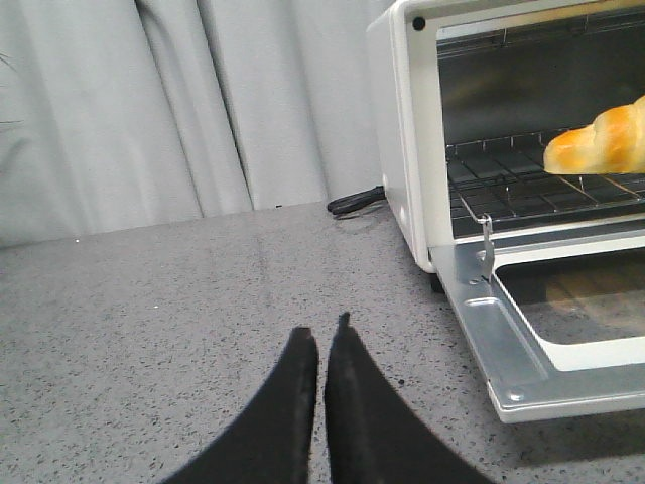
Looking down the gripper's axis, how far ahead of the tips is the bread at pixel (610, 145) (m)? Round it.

0.20 m

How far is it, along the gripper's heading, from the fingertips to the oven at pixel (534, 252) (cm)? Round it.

20 cm

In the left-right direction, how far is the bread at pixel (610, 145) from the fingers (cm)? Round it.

18 cm to the right

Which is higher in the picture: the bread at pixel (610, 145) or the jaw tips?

the bread at pixel (610, 145)

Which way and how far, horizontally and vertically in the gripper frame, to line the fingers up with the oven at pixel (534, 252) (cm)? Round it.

14 cm to the right / 6 cm down

